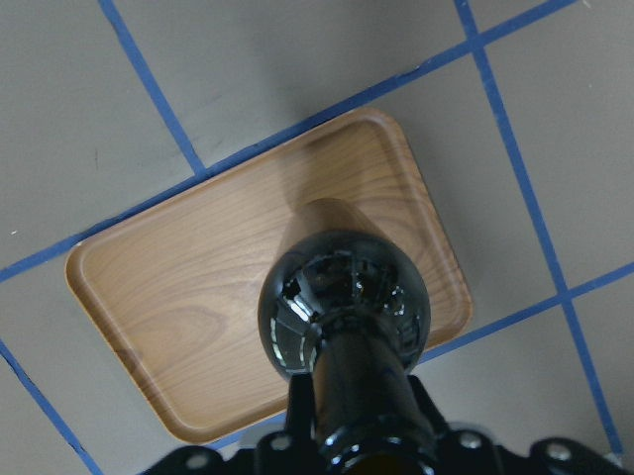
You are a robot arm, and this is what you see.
Operator: Estimate the camera's range to the spot at pixel 406,364.
1: 18.5 cm
2: 4.2 cm
3: 8.9 cm
Robot: 1
Operator: Is the spot at pixel 296,409 farther from the camera than the spot at pixel 131,448?
1: Yes
2: No
Robot: 2
Operator: Taking depth into account, what's the distance between the spot at pixel 561,358 and the spot at pixel 358,196?
1: 47.0 cm
2: 25.6 cm
Robot: 2
Operator: Where along the depth axis is the spot at pixel 561,358, counting from the camera?
1: 21.1 cm
2: 43.9 cm
3: 91.4 cm
Robot: 2
Operator: Estimate the camera's range to the spot at pixel 154,279.
1: 40.1 cm
2: 60.7 cm
Robot: 1
Operator: Depth estimate for the spot at pixel 559,369, please.
1: 30.5 cm
2: 44.2 cm
Robot: 2
Operator: What depth would a depth sensor at the camera report for the spot at pixel 358,196?
1: 38.6 cm
2: 59.8 cm
Robot: 1
